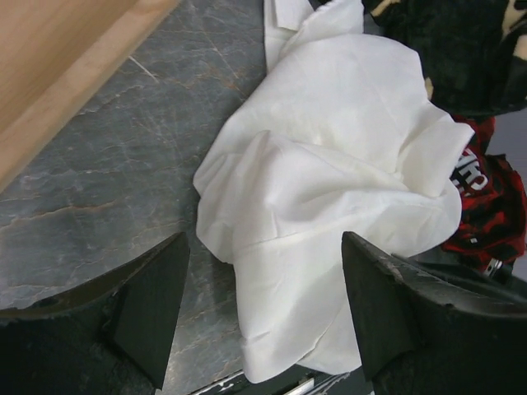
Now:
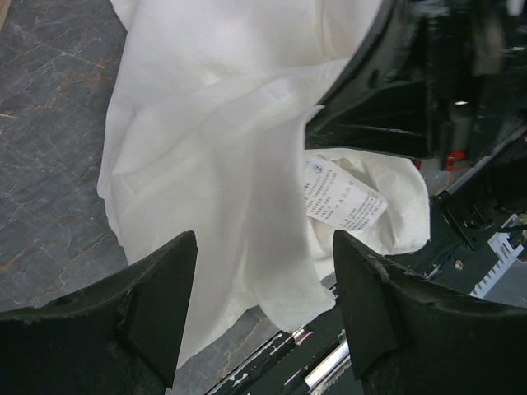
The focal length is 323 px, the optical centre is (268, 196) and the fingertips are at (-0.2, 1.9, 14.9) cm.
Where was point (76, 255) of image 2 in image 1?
[153, 226]
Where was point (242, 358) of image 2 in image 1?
[233, 370]
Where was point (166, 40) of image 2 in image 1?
[304, 94]
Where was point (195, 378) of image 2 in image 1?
[195, 374]
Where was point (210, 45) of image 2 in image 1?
[331, 117]
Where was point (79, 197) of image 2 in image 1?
[176, 176]
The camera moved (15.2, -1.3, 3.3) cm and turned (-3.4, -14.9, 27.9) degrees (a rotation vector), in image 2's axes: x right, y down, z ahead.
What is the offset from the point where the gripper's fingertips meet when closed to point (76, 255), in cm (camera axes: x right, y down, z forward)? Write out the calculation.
In image 1: (153, 226)
Lens distortion: small
With the camera's turn undone = (153, 226) rotated by (3.4, 14.9, -27.9) degrees = (260, 234)
Shift in x = 260 − 76 = 184 px
Pixels from centre = 260 − 268 = -8 px
Depth = (focal length × move right − pixels from centre × move ahead) ÷ shift = (323 × 15.2 − (-8) × 3.3) ÷ 184 = (4909.6 − (-26.4)) ÷ 184 = 4936 ÷ 184 = 26.8 cm
Right of the camera ≈ -16.1 cm
Down from the camera ≈ 4.9 cm
Offset = (right, down, depth) − fingertips = (-16.1, 4.9, 26.8) − (-0.2, 1.9, 14.9) = (-15.9, 3.0, 11.9) cm
Between the fingers? no
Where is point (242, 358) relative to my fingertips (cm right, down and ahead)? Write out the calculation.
In image 1: (233, 370)
Lens distortion: small
With the camera's turn undone = (233, 370) rotated by (3.4, 14.9, -27.9) degrees = (396, 329)
Shift in x = 396 − 242 = 154 px
Pixels from centre = 396 − 268 = 128 px
Depth = (focal length × move right − pixels from centre × move ahead) ÷ shift = (323 × 15.2 − 128 × 3.3) ÷ 154 = (4909.6 − 422.4) ÷ 154 = 4487.2 ÷ 154 = 29.1 cm
Right of the camera ≈ -2.4 cm
Down from the camera ≈ 14.7 cm
Offset = (right, down, depth) − fingertips = (-2.4, 14.7, 29.1) − (-0.2, 1.9, 14.9) = (-2.2, 12.8, 14.2) cm
Between the fingers? no
